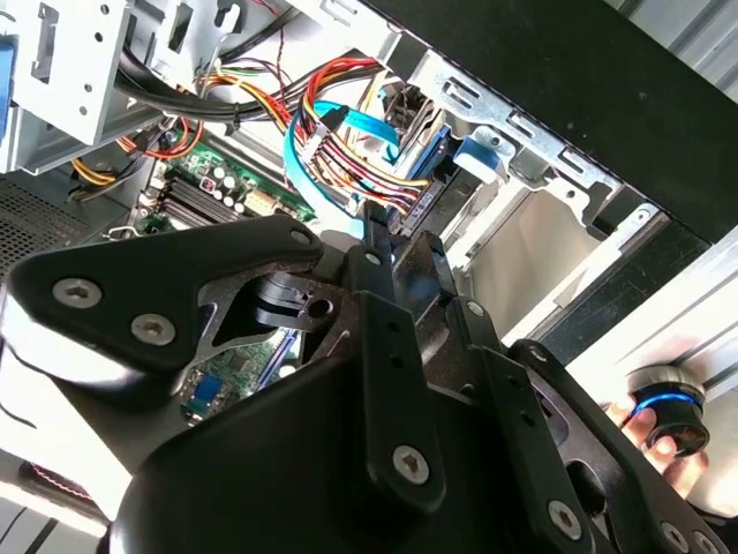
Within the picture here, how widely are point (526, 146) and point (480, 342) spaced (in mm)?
80

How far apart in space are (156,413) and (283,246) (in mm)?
46

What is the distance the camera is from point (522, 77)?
141 millimetres

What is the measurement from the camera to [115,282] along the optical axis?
0.245ft

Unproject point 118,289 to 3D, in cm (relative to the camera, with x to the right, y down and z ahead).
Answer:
(-4.0, 0.2, 7.3)

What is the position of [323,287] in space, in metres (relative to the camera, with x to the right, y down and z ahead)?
(-0.011, 0.003, 0.110)

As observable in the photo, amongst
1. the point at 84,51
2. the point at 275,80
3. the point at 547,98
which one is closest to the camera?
the point at 547,98

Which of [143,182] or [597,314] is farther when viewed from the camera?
[143,182]

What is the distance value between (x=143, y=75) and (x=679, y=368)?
1.503 feet

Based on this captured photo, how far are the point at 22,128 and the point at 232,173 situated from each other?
0.502 ft

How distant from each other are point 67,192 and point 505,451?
0.396 m

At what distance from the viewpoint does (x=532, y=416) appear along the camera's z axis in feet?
0.284

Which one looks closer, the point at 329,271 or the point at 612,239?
the point at 329,271

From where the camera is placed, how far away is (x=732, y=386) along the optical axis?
0.397 meters

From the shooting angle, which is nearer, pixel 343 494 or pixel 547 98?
pixel 343 494

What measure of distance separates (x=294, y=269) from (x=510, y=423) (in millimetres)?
56

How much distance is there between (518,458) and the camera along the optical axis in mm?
74

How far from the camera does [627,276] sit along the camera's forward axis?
169 millimetres

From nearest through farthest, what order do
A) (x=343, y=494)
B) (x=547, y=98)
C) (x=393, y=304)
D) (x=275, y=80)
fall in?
(x=343, y=494) → (x=393, y=304) → (x=547, y=98) → (x=275, y=80)

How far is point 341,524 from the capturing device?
0.060 m

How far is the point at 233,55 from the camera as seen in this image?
30.7 cm

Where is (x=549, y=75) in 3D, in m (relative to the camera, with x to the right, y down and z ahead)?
(0.056, -0.061, 0.139)

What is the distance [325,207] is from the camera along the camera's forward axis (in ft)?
0.541
